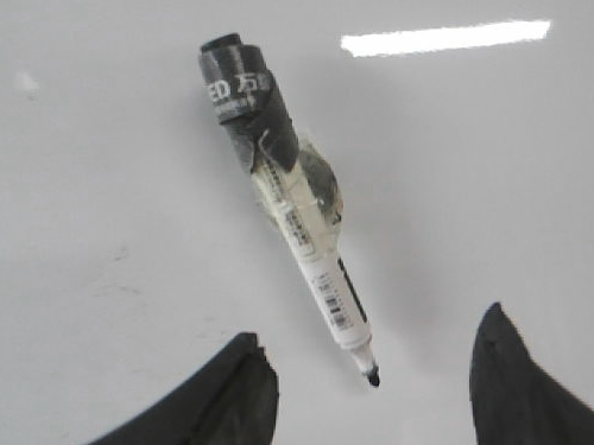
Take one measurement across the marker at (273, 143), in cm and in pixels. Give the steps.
Actual span ≈ 11.6 cm
Endpoints: (219, 38), (370, 330)
Span in the image = √((370 - 219)² + (330 - 38)²) = 329 px
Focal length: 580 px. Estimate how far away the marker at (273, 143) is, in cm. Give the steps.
Depth = focal length × actual span / span in the image = 580 × 11.6 / 329 = 20.4 cm
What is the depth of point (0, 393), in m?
0.24
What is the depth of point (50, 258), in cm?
21.9
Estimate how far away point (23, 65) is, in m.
0.20
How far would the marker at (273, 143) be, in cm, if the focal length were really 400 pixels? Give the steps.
Depth = focal length × actual span / span in the image = 400 × 11.6 / 329 = 14.1 cm
